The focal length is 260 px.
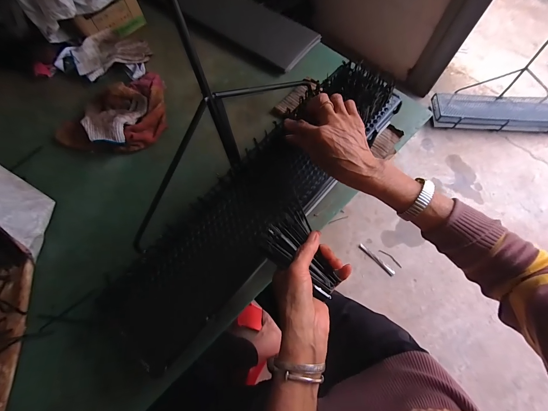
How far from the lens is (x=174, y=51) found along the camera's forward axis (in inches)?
27.14

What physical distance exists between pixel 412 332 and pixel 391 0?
1.414 meters

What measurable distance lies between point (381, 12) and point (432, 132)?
620 millimetres

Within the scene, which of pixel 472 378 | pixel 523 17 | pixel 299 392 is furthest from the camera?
pixel 523 17

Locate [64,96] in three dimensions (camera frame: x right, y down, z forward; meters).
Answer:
(-0.516, -0.268, 0.629)

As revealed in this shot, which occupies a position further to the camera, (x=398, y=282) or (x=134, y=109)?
(x=398, y=282)

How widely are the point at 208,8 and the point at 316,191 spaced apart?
72.1cm

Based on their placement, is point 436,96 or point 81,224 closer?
point 81,224

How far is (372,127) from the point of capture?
1.538 ft

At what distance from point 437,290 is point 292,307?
3.358ft

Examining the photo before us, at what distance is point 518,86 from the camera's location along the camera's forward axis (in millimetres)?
1379

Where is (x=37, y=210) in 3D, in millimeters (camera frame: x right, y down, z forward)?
(-453, 9, 490)

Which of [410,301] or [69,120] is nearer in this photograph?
[69,120]

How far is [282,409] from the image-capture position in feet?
0.834

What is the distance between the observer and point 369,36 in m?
1.318

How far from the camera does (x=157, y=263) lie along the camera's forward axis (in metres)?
0.394

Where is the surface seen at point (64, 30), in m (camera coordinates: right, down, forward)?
(-0.521, -0.437, 0.636)

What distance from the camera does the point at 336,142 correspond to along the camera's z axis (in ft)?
1.118

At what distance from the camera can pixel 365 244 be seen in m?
1.081

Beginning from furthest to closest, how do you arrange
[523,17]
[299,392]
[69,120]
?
1. [523,17]
2. [69,120]
3. [299,392]

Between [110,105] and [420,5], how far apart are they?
128.6 cm

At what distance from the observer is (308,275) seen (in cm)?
30.2

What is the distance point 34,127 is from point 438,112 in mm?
1526
